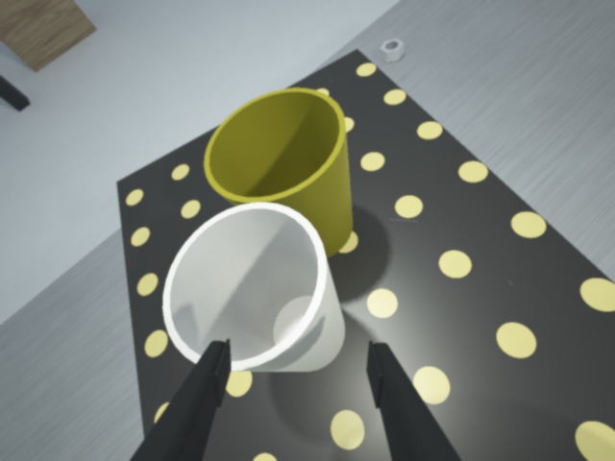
Prompt: closest to cam between the nut at pixel column 392, row 50 and the spot at column 26, row 138?
Response: The nut at pixel column 392, row 50

Prompt: 9 cm: is the cup at pixel column 256, row 292 farther than that from the camera? Return a boolean.
Response: True

Prompt: From the camera, how far is the spot at column 114, row 414 (cm)?
Response: 22.5 cm

Prompt: The spot at column 303, row 379 closer than 8 cm to the lens? Return a boolean.
Response: False

Prompt: how much deeper in the frame is the spot at column 97, row 195 than the spot at column 532, row 89
(in cm)
Response: 123.0 cm

Prompt: i need the depth for the spot at column 168, row 241
(in cm)
Response: 28.7 cm

Prompt: please estimate depth for the spot at column 494, row 350
(in cm)
Response: 18.1 cm

Prompt: Estimate the real-world distance between the spot at column 168, row 241 and the spot at column 494, row 350. (in cm)
Response: 25.4 cm

